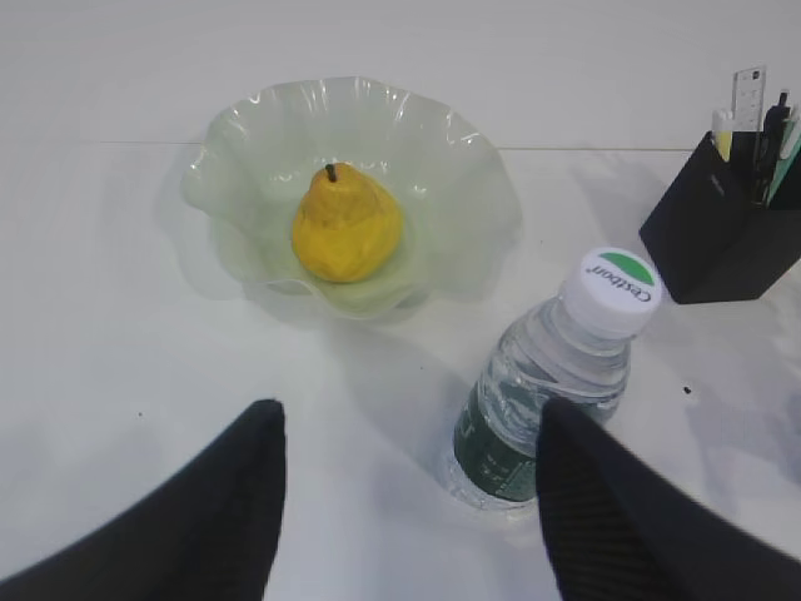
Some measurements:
<question>what depth is the yellow pear at</question>
<answer>About 37.0 centimetres</answer>
<question>Given the gripper's current pointing direction, how far ahead of the fingertips is the pen holder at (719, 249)?</question>
<answer>About 29.4 centimetres</answer>
<question>Relative to my fingertips, how far to the side is the bottle?</question>
<answer>Right: 6.1 centimetres</answer>
<question>Tell me if the tool tip is pointed at the yellow pear with no more than 2 centimetres of miss. Write 1 for yes and 0 for no.</question>
<answer>0</answer>
